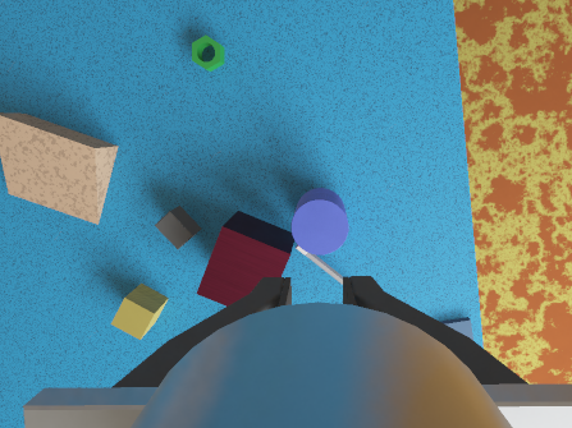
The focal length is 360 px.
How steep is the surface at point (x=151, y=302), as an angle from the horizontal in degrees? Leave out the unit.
90
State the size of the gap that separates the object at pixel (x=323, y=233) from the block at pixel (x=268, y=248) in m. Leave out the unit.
0.009
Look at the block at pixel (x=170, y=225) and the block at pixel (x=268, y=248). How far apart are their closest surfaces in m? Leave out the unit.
0.027
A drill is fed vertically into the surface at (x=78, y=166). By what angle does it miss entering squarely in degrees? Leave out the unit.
23
